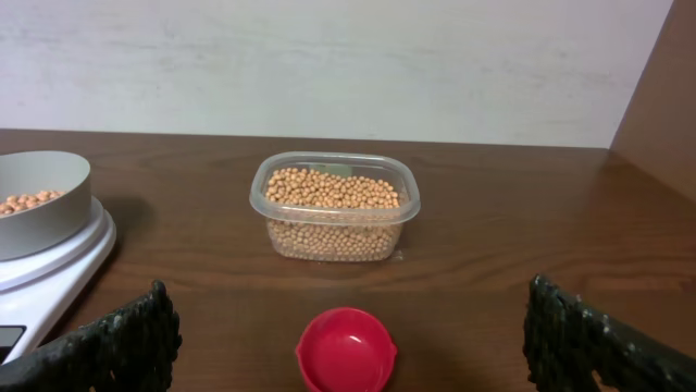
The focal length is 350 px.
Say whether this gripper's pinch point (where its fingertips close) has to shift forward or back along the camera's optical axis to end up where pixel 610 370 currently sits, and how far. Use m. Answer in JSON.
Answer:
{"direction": "back", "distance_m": 0.034}

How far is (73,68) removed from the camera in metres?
0.53

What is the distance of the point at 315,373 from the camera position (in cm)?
23.6

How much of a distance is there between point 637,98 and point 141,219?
806 millimetres

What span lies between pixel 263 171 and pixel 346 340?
185 millimetres

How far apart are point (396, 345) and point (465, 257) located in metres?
0.14

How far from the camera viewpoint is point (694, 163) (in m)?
0.53

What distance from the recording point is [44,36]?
1.668 ft

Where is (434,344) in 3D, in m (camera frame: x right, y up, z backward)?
(0.072, -0.120, -0.280)

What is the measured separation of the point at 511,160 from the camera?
1.916ft

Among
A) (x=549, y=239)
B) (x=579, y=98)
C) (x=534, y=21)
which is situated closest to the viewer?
(x=549, y=239)

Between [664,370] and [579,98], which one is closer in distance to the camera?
[664,370]

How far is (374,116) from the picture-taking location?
0.61 metres

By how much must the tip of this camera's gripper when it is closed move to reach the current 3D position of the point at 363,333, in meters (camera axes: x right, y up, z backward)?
(0.013, -0.066, -0.160)

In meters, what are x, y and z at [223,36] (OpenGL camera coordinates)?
(-0.180, 0.235, -0.523)

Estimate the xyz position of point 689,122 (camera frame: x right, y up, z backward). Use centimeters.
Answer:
(52.7, 10.9, -53.4)

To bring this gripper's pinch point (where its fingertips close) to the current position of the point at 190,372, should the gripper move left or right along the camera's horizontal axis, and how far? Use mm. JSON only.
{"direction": "left", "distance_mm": 111}

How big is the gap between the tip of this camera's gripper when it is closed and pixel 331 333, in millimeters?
174

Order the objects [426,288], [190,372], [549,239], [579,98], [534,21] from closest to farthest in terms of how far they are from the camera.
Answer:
[190,372]
[426,288]
[549,239]
[534,21]
[579,98]

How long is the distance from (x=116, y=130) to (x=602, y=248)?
71.9cm

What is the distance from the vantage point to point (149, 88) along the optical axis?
554 mm

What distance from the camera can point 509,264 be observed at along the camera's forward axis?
36.1cm

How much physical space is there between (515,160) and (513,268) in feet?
0.95

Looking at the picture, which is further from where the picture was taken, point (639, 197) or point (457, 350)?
point (639, 197)

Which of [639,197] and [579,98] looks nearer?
[639,197]

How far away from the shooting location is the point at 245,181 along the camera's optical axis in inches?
19.03

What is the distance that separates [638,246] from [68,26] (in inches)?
31.59
